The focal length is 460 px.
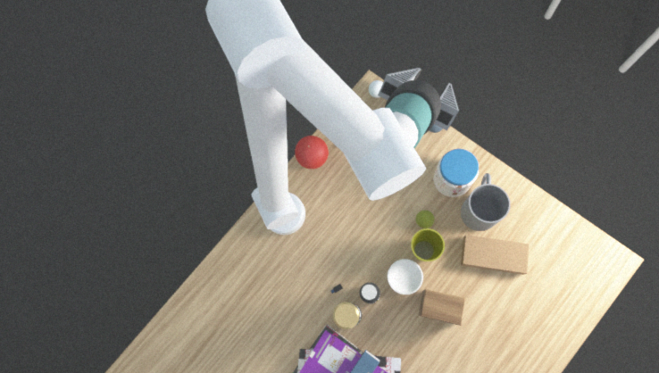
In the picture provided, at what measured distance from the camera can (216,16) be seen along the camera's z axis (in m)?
0.459

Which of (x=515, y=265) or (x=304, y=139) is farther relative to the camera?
(x=304, y=139)

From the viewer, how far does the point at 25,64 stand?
2.257 meters

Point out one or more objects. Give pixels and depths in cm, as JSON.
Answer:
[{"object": "ball", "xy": [425, 219], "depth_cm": 103.5}, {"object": "box", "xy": [495, 254], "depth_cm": 101.0}, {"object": "can", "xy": [346, 315], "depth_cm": 91.1}, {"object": "bottle", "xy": [370, 293], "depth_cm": 92.7}]

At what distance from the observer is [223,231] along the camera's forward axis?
1.923 meters

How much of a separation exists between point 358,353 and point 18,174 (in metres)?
1.915

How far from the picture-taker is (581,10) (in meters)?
2.004

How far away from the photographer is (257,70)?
0.464 meters

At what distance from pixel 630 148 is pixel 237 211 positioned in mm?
1607

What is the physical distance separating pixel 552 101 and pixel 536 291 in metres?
1.172

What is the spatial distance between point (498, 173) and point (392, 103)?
1.842ft

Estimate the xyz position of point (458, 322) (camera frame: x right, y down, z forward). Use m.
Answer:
(0.265, 0.280, 0.940)

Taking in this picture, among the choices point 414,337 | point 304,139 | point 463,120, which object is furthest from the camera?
point 463,120

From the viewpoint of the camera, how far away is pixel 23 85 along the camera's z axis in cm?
222.7

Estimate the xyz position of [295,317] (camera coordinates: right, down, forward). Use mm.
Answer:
(-79, 301, 1052)

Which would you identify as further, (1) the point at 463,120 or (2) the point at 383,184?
(1) the point at 463,120

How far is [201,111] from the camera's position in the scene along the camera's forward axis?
2.082m

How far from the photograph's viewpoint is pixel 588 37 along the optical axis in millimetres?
1968
